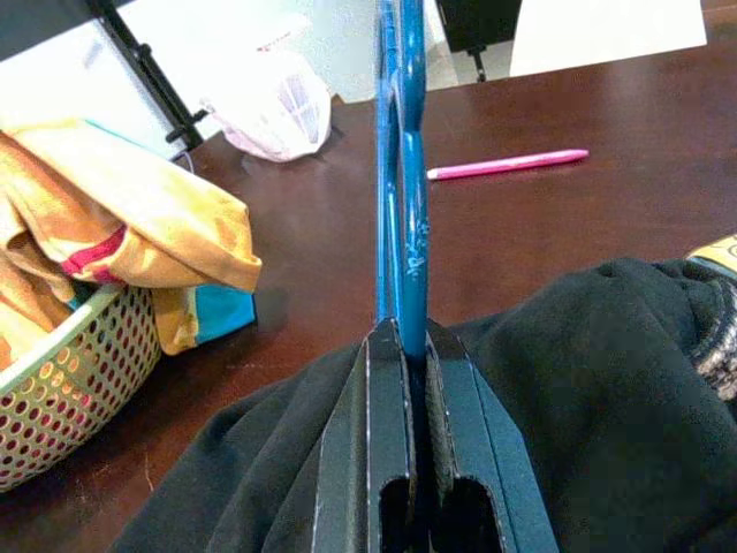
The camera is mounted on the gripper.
[request] Do you have the garment in sight?
[reply] yes
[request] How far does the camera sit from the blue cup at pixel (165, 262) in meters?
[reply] I can't answer that: there isn't a blue cup in the photo.
[request] From this vantage point, how far off is the point at (724, 181) in meters?
[reply] 0.304m
